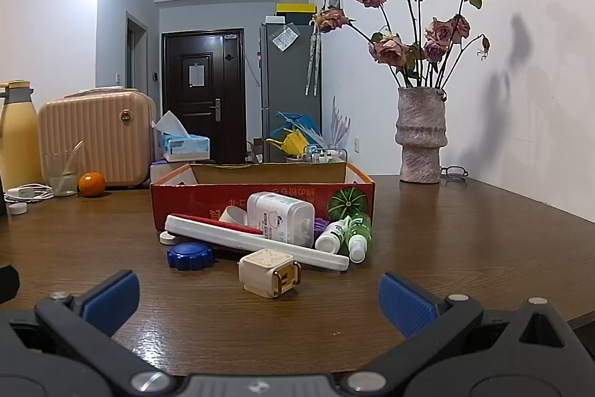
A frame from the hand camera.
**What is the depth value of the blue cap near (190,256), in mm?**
400 millimeters

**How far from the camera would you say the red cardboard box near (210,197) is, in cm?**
52 centimeters

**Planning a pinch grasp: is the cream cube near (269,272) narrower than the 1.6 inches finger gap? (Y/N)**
N

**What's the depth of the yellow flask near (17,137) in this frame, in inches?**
32 inches

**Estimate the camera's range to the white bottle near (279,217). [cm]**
43 centimeters

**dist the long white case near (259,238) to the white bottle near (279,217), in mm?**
39 millimeters

